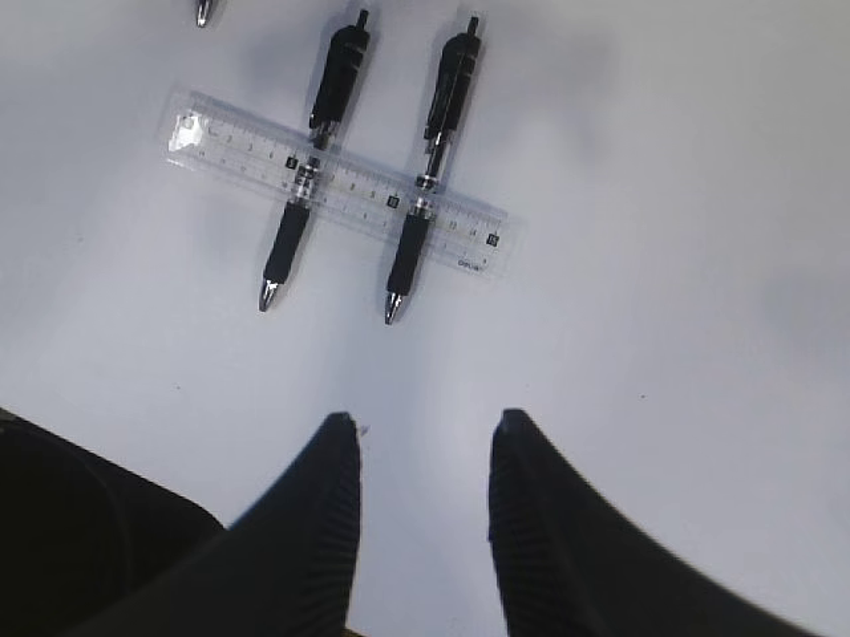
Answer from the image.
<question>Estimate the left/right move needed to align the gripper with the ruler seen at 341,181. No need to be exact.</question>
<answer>33 mm left</answer>
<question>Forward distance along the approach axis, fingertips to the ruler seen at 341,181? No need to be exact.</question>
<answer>201 mm</answer>
